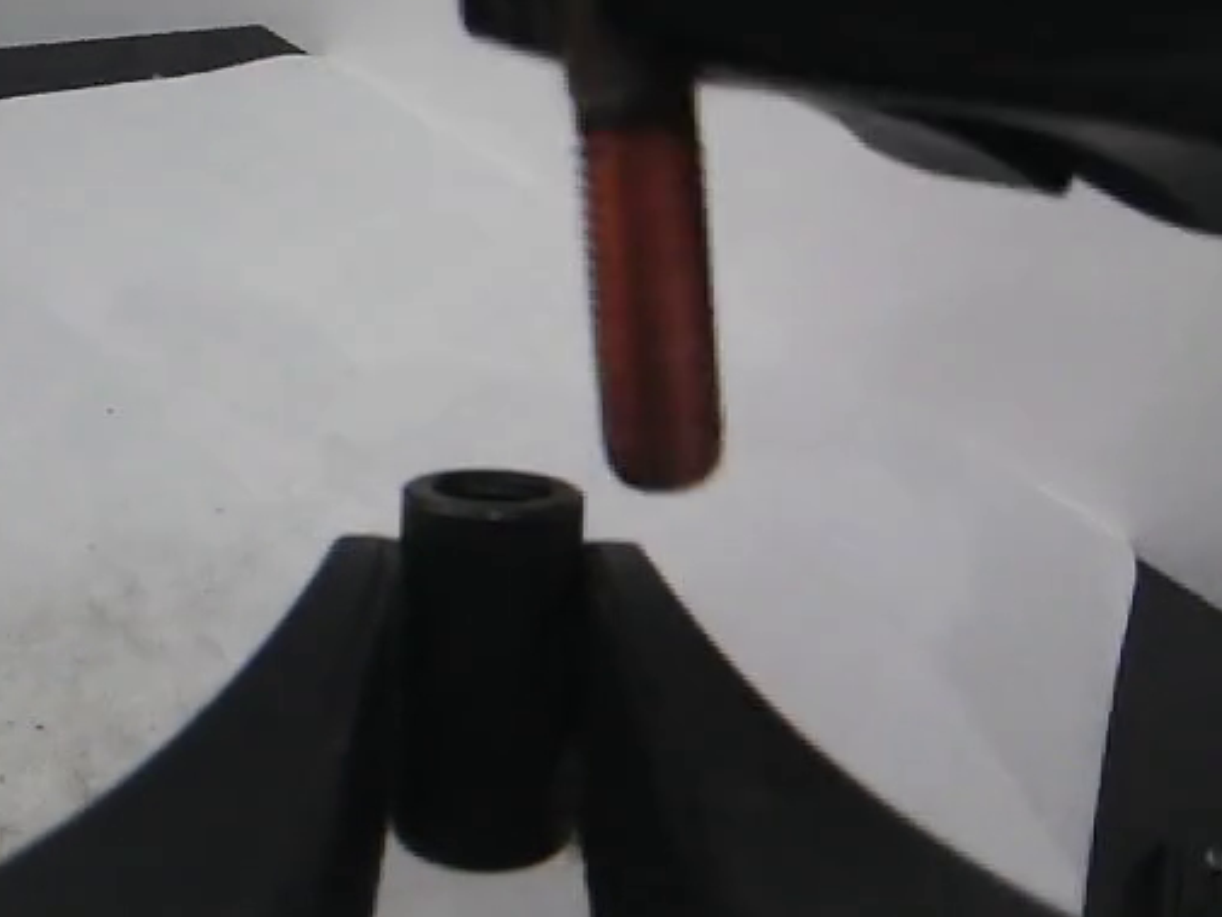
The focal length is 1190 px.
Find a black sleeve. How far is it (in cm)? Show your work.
Location: (490, 681)
Opposite edges: (481, 872), (497, 471)
Apparent size = √((497 - 481)² + (872 - 471)²) = 401 px
Real size ≈ 3.6 cm
Depth = focal length × real size / apparent size = 1190 × 3.6 / 401 = 10.7 cm
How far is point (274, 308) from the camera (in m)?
0.542
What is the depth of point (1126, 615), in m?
0.579
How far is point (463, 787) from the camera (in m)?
0.105
